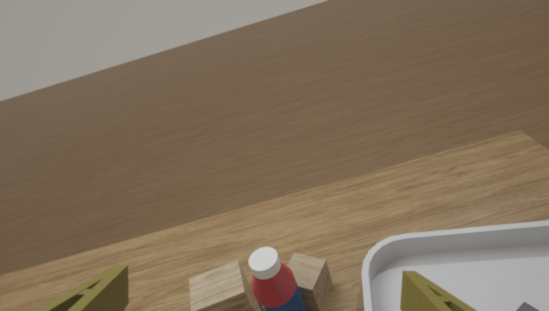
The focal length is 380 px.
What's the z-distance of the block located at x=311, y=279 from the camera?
Along the camera's viewing axis, the block located at x=311, y=279 is 43cm out.
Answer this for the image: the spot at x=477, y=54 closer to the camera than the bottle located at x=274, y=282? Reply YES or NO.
NO.
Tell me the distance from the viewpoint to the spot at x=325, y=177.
Along the camera's viewing axis, the spot at x=325, y=177 is 169cm out.
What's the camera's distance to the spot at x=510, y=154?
The scene depth at the spot at x=510, y=154 is 57cm.
